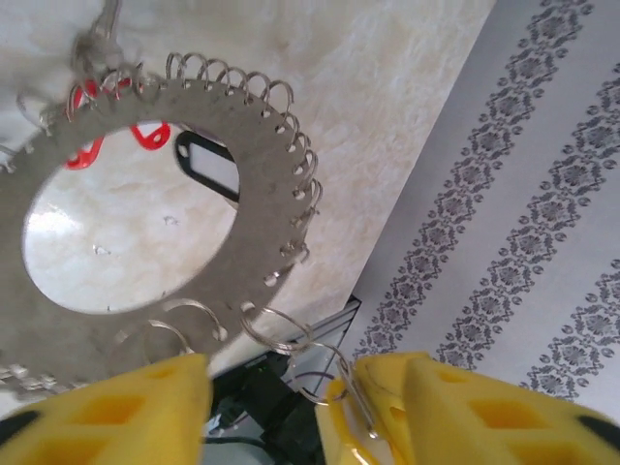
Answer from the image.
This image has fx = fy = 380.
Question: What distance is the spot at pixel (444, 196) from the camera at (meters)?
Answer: 0.667

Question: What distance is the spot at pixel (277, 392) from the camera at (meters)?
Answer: 0.497

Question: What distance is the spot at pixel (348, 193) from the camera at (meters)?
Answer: 0.485

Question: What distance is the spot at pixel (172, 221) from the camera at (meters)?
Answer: 0.286

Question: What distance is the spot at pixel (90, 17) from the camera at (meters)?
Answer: 0.181

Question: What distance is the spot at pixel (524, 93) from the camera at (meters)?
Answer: 0.588

